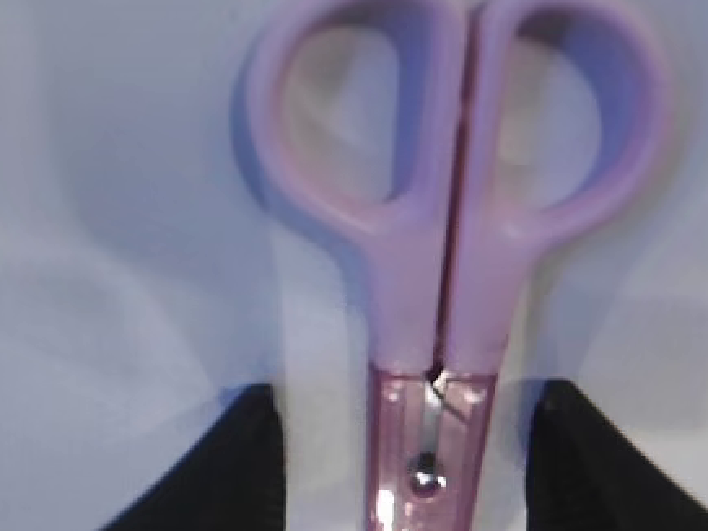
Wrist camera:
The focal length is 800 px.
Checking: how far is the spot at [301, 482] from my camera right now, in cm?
12.8 centimetres.
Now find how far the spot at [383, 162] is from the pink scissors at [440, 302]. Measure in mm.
21 millimetres.
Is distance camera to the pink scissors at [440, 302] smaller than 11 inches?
Yes.
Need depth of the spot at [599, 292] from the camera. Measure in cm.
11.5 centimetres.
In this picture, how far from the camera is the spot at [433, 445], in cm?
11.9 centimetres.
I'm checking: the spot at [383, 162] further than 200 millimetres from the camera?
No.
